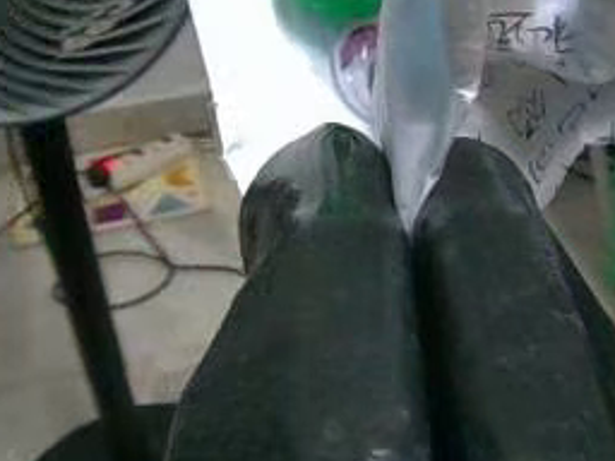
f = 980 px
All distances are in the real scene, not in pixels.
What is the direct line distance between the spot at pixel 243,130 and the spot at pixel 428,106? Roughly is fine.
3 cm.
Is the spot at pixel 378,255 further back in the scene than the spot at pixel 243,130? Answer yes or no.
No.
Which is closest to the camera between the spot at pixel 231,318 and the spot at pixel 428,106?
The spot at pixel 231,318.
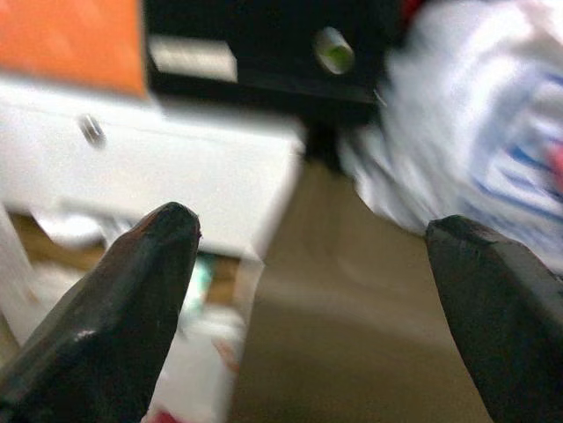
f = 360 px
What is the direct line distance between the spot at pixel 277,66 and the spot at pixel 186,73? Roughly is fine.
8 cm.
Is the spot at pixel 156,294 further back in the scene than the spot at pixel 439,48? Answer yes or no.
No.
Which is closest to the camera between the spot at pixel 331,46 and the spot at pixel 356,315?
The spot at pixel 356,315.
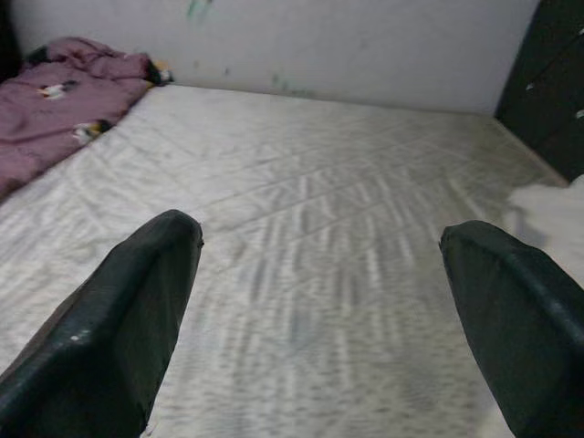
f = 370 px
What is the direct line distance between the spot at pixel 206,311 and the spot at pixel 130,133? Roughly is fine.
68 cm.
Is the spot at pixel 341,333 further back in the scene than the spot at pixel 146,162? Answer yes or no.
No.
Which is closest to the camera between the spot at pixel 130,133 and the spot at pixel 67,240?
The spot at pixel 67,240.
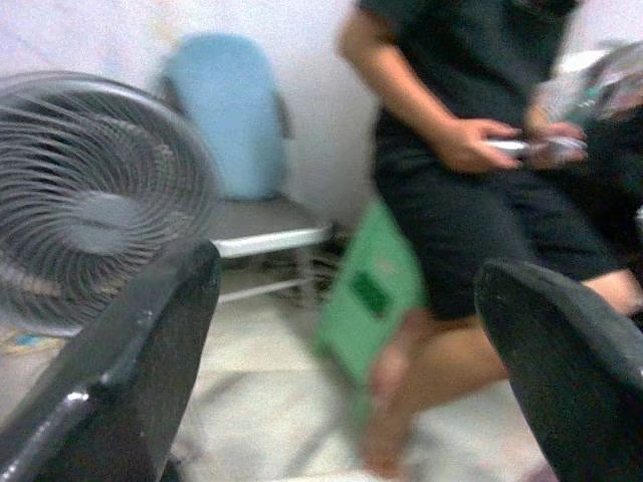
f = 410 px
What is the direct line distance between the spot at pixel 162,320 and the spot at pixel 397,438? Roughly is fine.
95 cm.
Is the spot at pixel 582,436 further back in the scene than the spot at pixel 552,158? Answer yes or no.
No.
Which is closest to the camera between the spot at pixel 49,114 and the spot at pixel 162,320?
The spot at pixel 162,320.
